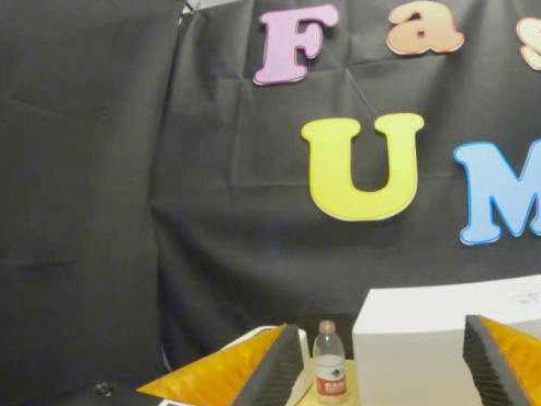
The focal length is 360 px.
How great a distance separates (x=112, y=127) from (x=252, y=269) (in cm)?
62.3

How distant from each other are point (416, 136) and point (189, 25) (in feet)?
3.257

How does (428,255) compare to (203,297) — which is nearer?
(428,255)

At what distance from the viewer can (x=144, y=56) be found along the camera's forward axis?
3.489 ft

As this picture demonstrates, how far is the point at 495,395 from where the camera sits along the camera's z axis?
7.9 centimetres

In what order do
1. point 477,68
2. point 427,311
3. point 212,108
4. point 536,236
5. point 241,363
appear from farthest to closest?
1. point 212,108
2. point 477,68
3. point 536,236
4. point 427,311
5. point 241,363

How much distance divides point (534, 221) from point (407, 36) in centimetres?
78.8

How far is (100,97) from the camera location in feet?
3.016

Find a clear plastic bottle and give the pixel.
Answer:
(329, 363)

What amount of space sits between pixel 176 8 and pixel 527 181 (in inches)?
56.85

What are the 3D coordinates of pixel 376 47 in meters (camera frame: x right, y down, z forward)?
(0.323, -0.577, 1.004)

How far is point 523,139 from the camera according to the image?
806mm

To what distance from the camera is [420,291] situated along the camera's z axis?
73.1cm

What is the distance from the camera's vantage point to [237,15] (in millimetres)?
1171

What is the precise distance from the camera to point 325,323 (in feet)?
2.329

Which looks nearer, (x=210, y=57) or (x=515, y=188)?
(x=515, y=188)

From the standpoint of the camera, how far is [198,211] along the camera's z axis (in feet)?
3.458

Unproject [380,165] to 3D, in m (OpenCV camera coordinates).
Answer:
(0.305, -0.120, 0.941)
